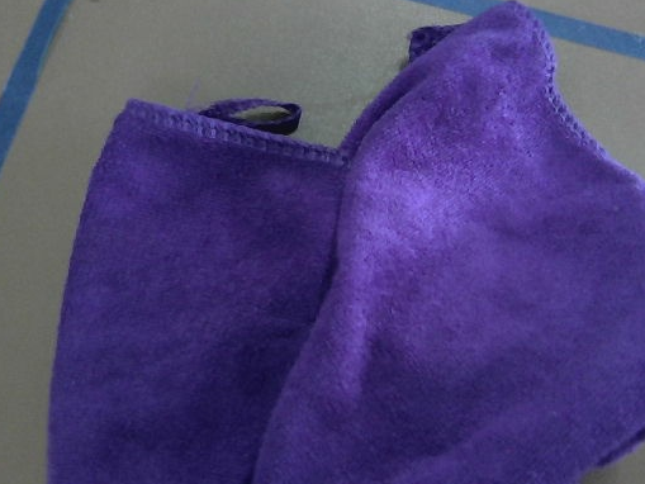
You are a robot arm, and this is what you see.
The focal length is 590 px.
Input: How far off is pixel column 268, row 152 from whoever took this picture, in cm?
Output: Depth: 18.2 cm.
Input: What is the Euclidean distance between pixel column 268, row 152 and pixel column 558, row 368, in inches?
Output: That's roughly 4.1 in.
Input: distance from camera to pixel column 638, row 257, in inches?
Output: I'd say 6.6 in.
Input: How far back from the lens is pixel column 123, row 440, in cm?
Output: Approximately 15.9 cm.
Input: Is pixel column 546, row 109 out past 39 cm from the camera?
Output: No.
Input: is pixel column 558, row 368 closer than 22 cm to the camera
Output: Yes.
